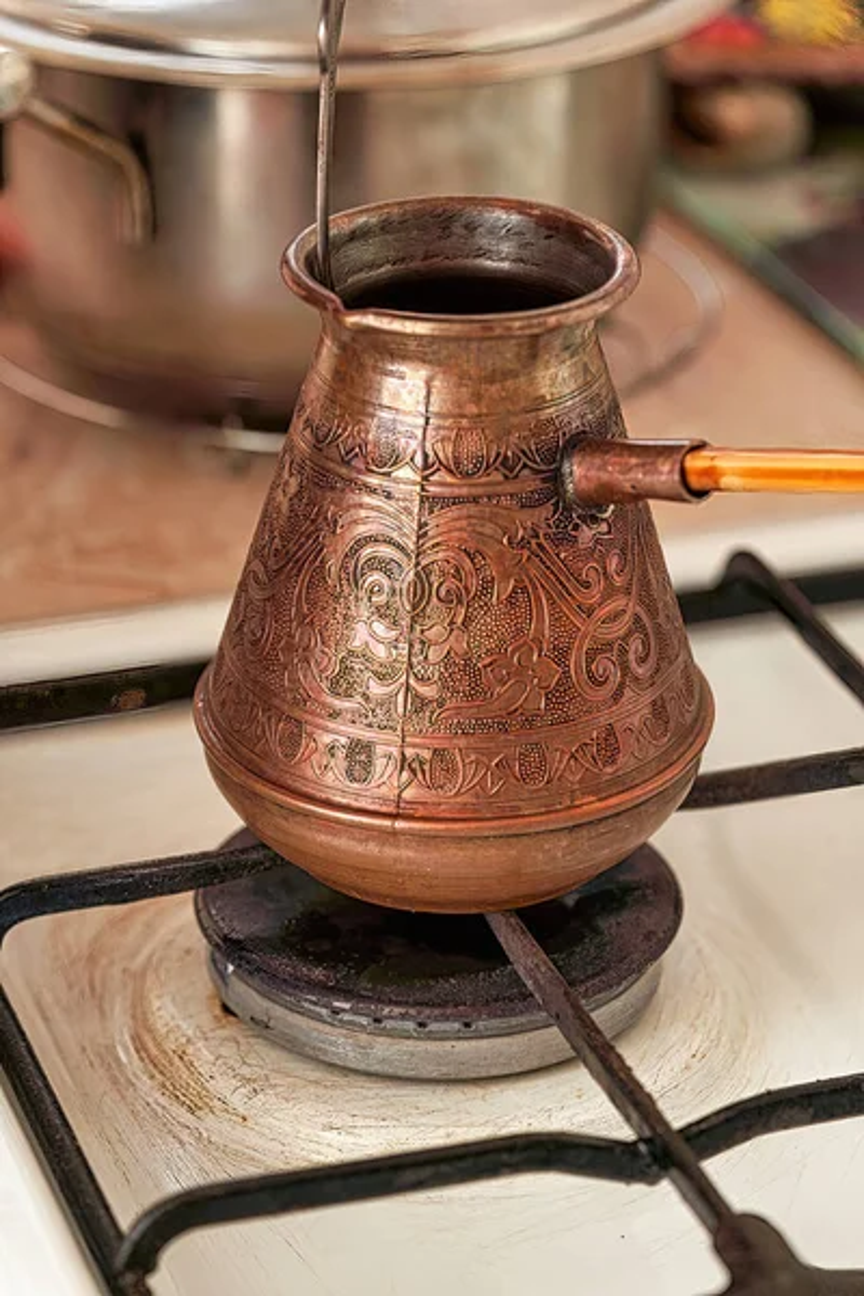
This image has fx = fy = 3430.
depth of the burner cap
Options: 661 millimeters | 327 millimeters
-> 661 millimeters
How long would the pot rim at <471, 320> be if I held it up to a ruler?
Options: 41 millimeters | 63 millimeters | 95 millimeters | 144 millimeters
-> 63 millimeters
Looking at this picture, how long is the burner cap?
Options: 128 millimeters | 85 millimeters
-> 85 millimeters
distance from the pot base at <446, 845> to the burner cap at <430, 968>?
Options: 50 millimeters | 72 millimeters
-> 50 millimeters
